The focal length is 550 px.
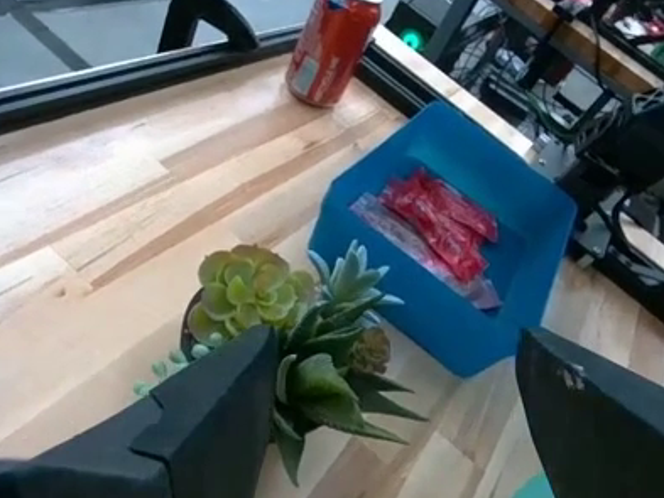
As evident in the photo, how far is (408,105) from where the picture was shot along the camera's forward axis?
26.31 inches

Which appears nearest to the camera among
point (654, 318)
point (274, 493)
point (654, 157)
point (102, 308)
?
point (274, 493)

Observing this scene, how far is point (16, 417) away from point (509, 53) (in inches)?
108.20

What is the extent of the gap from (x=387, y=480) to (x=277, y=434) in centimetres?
11.3

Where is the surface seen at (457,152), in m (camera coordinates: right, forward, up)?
(0.135, 0.587, 0.103)

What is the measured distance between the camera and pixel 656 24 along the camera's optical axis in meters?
1.690

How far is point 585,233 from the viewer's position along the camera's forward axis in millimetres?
616

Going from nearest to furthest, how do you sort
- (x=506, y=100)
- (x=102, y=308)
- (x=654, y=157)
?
(x=102, y=308)
(x=654, y=157)
(x=506, y=100)

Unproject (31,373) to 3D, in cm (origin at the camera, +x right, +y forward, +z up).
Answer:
(-16.0, 29.5, -6.7)

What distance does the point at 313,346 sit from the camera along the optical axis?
0.264m

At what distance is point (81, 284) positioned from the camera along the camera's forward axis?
1.123 feet

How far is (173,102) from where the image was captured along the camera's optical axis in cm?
49.7

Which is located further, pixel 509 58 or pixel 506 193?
pixel 509 58

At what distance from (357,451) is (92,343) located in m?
0.173

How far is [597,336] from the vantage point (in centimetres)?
53.2

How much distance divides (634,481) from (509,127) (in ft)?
2.554

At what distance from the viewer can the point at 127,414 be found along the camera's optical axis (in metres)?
0.069

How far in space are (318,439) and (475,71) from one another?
2498mm

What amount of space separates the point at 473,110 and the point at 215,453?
2.494 feet

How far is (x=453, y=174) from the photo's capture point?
0.597 m

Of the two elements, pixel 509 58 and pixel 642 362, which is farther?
pixel 509 58

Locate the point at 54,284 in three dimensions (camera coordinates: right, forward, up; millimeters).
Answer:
(-167, 335, -22)

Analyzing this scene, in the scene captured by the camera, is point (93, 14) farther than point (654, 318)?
Yes
